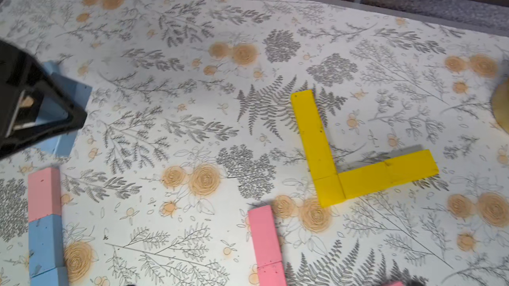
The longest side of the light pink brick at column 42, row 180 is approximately 6 cm.
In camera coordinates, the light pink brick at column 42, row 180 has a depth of 34 cm.
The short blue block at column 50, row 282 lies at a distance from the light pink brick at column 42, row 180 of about 12 cm.
